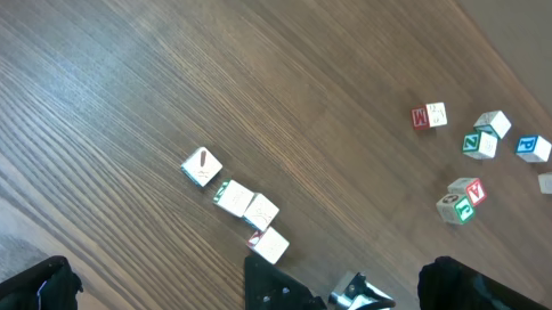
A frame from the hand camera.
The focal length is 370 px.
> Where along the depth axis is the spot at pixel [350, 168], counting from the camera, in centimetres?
~47.9 centimetres.
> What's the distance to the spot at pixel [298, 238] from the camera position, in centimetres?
~44.6 centimetres.
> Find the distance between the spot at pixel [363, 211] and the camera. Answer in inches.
~19.0 inches.
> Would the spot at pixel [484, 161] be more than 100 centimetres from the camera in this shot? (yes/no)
No.
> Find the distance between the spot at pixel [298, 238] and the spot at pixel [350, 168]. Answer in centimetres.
~11.3 centimetres.
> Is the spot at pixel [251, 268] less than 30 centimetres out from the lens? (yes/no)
No.
